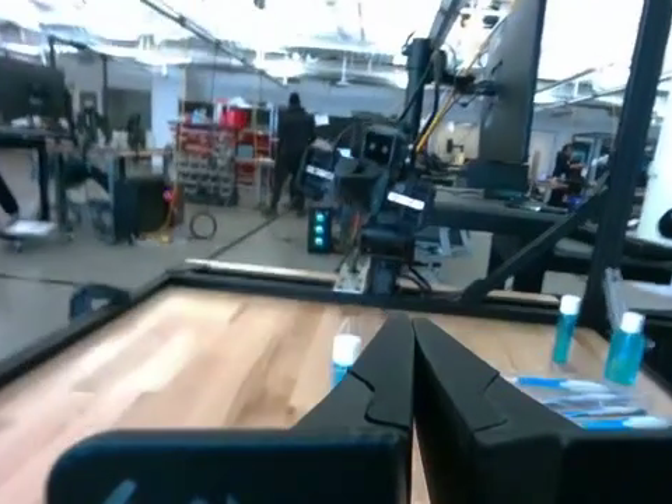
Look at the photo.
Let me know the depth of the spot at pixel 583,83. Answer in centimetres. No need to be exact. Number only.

379

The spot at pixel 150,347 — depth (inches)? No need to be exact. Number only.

22

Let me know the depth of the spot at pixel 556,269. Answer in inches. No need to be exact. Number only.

36

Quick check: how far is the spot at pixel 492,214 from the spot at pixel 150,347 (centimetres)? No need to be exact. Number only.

77

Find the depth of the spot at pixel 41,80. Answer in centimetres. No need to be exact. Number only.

346

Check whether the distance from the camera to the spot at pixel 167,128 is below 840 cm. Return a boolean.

True

